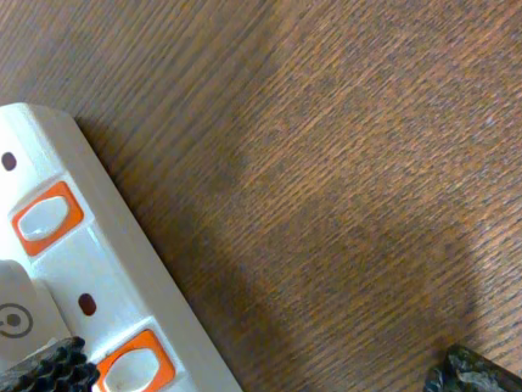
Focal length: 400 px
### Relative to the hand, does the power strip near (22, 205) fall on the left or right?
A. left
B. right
A. left

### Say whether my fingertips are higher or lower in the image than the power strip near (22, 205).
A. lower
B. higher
A. lower

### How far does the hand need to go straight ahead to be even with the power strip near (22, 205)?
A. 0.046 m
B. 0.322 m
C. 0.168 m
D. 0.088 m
A. 0.046 m

